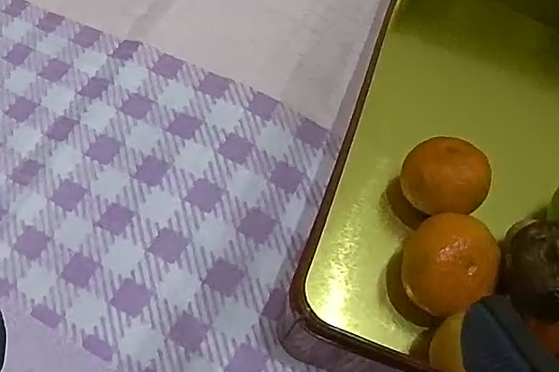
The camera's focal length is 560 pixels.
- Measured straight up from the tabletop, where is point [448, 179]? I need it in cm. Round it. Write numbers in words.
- Three centimetres.
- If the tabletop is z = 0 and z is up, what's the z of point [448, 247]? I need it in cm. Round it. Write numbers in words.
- Three centimetres.
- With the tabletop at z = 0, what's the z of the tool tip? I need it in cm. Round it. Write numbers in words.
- Eight centimetres.
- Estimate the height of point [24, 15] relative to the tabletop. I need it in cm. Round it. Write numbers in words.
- Zero centimetres.
